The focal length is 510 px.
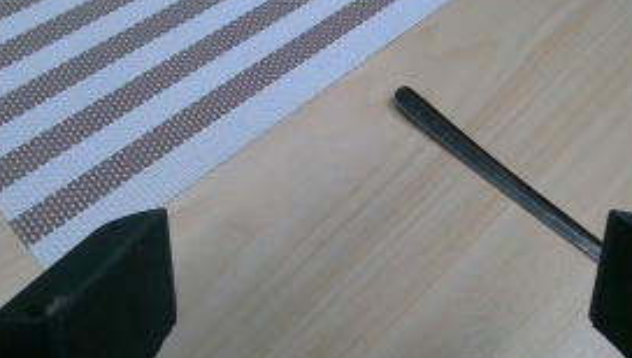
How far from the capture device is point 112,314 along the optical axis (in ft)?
0.246

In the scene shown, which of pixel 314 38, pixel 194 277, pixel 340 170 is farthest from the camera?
pixel 314 38

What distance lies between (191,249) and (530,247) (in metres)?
0.104

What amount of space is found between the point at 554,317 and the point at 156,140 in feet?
0.448

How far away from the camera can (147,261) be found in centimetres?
8.7

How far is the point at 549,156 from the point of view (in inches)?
6.81

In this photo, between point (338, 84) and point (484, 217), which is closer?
point (484, 217)

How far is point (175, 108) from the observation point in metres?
0.178

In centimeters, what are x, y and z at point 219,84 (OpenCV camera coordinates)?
(-3.4, -3.4, 18.4)

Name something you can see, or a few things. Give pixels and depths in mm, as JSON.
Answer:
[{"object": "spoon handle", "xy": [498, 168], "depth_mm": 169}]

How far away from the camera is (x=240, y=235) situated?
15.4 centimetres

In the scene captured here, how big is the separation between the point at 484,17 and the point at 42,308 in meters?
0.196

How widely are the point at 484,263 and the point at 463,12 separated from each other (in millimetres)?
112

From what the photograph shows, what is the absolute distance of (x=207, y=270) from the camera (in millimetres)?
148

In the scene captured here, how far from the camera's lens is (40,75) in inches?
7.23

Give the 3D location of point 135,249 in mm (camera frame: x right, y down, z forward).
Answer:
(-29, 12, 83)

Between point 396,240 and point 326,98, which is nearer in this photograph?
point 396,240

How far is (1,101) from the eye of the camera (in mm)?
177
